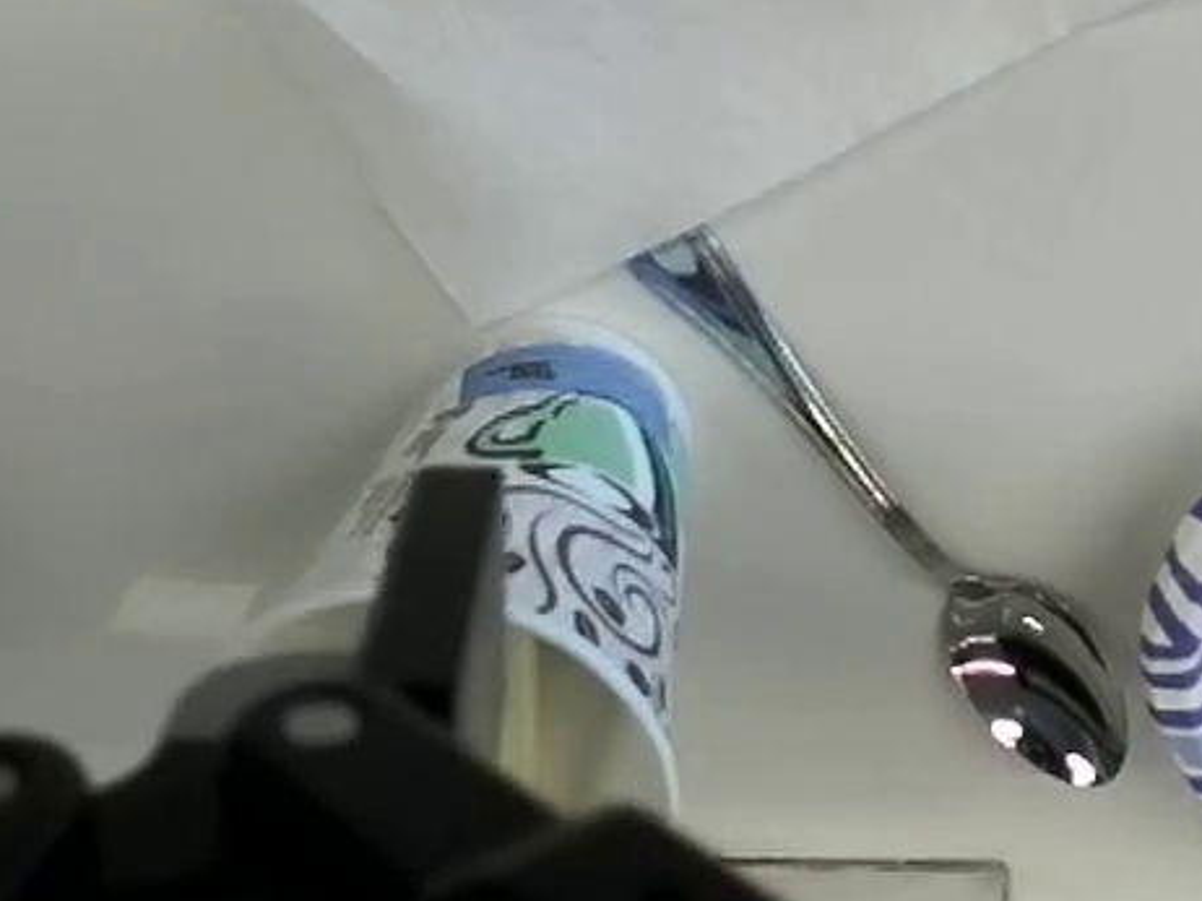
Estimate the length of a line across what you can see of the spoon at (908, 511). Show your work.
Actual size ≈ 16.1 cm
Edges: (692, 233), (1114, 778)
Apparent size = √((1114 - 692)² + (778 - 233)²) = 689 px
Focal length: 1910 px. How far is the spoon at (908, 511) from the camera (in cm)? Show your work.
Depth = focal length · actual size / apparent size = 1910 · 16.1 / 689 = 44.6 cm
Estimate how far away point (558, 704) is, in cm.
33.7
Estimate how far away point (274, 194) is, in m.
0.42
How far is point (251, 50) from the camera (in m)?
0.40
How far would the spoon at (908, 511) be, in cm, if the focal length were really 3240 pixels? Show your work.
Depth = focal length · actual size / apparent size = 3240 · 16.1 / 689 = 75.7 cm
